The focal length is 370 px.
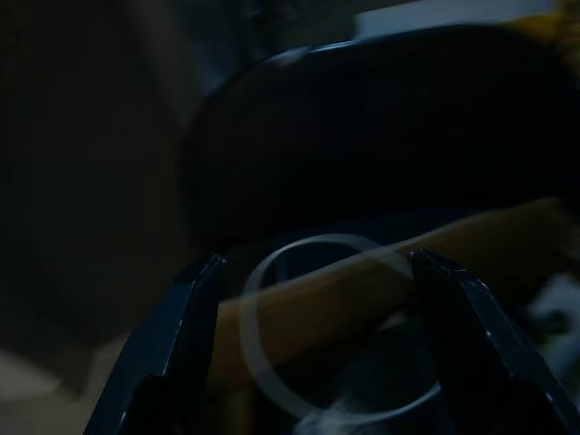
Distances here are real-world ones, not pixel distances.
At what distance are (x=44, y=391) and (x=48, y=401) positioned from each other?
0.078 feet

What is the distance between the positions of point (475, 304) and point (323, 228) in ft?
0.920

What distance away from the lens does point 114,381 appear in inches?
2.56

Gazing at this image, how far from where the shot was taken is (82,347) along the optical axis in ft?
2.983

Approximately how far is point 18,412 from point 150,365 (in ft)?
3.608

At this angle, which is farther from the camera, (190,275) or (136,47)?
(136,47)

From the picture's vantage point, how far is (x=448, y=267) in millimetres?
94

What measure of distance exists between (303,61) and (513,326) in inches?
11.88

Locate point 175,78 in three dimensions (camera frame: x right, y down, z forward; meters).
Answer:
(-0.143, -0.166, 0.446)

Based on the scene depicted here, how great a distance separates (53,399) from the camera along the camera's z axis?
869 millimetres

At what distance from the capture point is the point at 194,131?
0.325 metres

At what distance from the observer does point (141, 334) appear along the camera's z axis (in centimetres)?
7.4

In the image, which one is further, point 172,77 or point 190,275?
point 172,77

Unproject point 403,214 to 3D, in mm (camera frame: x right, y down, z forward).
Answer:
(104, -2, 352)

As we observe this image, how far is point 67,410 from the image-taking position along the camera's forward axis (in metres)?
0.852

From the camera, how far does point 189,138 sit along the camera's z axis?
32.8 cm

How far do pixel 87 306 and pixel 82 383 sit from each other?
0.665 ft

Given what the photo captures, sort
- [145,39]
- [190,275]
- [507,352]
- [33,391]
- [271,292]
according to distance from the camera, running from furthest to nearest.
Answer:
[33,391], [145,39], [271,292], [190,275], [507,352]

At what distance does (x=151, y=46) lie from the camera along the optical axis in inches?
16.39

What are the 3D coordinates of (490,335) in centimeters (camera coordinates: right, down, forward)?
(3.8, 2.3, 7.1)

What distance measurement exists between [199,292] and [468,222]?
0.957 feet

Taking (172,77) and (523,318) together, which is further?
(172,77)

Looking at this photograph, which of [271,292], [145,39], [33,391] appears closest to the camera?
[271,292]
